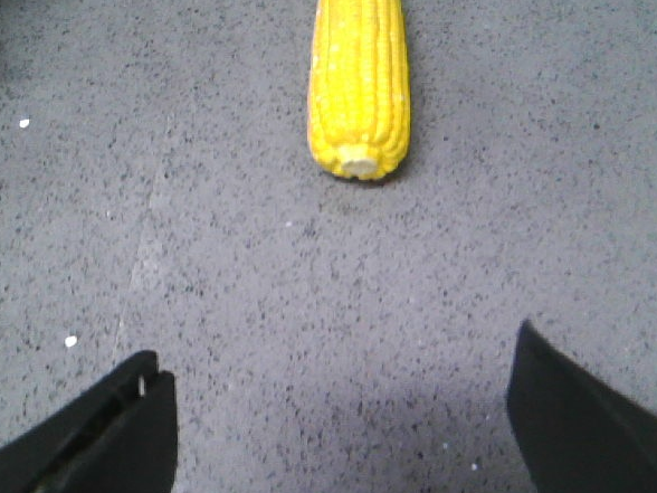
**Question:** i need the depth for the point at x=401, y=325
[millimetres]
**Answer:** 256mm

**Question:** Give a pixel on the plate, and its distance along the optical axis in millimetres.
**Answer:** Can't see any plate

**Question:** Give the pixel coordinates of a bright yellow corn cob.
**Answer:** x=360, y=76

